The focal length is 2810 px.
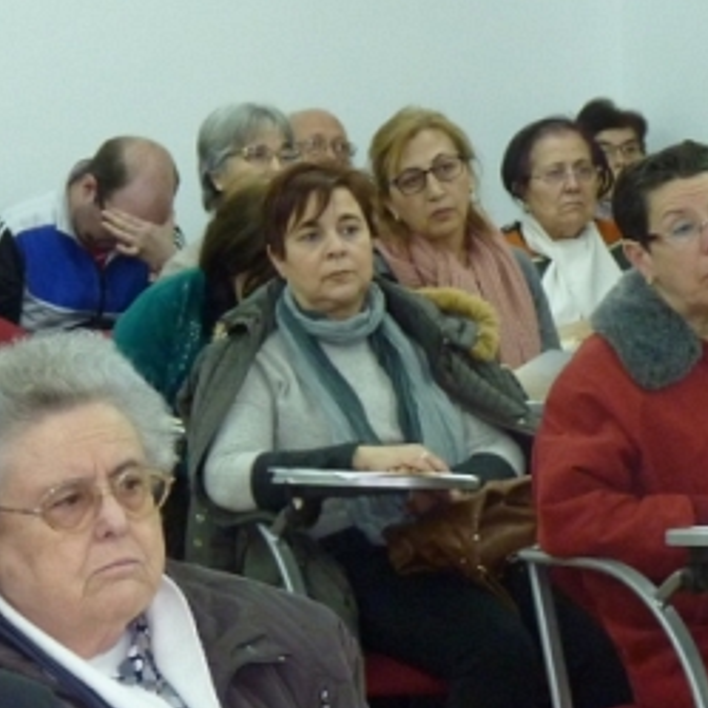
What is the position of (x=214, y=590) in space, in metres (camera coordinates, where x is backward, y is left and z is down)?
(-2.84, 0.14, 0.24)

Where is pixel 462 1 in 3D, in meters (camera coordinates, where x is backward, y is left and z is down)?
(-8.52, -0.33, -1.06)

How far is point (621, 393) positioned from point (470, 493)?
54cm

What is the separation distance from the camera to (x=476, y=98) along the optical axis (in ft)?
28.0

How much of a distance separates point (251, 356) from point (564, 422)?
0.84 meters

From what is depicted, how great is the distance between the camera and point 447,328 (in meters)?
5.27

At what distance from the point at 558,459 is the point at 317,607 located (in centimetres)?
159

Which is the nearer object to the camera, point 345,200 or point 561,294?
point 345,200

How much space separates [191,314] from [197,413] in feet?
2.06

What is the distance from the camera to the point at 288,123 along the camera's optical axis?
730 cm

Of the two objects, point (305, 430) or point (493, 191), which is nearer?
point (305, 430)

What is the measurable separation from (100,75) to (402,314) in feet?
10.0

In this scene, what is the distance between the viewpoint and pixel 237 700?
2746mm

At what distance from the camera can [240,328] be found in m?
5.12

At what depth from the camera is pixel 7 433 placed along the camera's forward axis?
2.86m

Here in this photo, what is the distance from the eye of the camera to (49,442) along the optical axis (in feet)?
9.34

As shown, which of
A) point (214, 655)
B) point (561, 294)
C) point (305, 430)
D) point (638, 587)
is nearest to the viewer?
point (214, 655)

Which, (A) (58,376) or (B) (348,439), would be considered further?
(B) (348,439)

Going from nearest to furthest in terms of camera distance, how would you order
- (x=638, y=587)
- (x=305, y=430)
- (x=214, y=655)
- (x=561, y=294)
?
(x=214, y=655), (x=638, y=587), (x=305, y=430), (x=561, y=294)

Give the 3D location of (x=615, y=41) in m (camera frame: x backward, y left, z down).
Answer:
(-8.67, -0.80, -0.96)

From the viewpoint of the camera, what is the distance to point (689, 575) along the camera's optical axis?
424 centimetres

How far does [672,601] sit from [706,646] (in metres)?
0.09

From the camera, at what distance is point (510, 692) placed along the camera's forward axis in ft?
15.6
